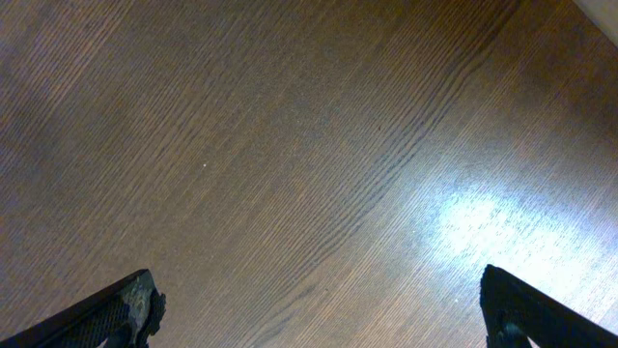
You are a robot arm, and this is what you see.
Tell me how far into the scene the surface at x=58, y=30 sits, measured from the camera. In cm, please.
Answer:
25.4
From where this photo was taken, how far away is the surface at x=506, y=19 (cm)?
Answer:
29.6
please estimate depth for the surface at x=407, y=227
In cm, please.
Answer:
30.3
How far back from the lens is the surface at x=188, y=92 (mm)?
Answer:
270
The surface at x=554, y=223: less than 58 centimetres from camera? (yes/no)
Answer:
yes
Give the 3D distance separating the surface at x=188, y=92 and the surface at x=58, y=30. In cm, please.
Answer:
11.3
